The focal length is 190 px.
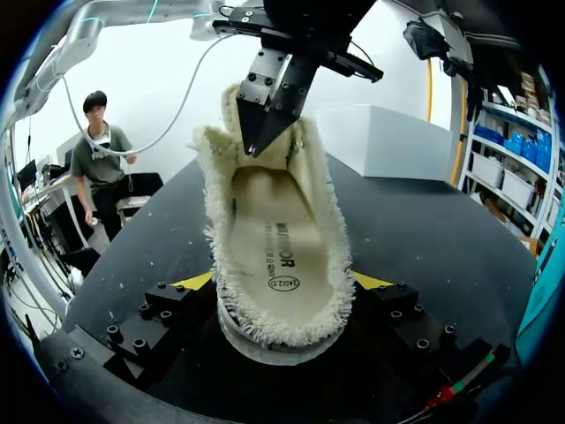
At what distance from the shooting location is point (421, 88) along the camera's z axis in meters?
1.19

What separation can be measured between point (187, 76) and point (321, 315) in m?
1.70

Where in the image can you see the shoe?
(282,222)

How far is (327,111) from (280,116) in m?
0.46

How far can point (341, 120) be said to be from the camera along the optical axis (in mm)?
406

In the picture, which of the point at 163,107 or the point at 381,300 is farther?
the point at 163,107

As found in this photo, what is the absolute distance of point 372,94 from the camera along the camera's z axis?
125.9 cm

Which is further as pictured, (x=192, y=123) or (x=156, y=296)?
(x=192, y=123)

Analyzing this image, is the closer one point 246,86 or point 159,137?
point 246,86

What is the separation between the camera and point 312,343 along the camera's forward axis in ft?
0.21

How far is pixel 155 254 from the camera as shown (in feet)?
0.47

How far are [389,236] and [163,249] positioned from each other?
23.0cm

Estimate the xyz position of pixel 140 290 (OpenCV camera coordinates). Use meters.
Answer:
(-0.113, 0.063, 0.105)

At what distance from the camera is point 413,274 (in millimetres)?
127

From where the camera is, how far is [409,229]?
0.19 m

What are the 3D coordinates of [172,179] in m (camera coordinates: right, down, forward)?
(-0.225, -0.061, 0.328)

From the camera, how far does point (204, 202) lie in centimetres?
23.6

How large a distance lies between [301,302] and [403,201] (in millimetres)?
247
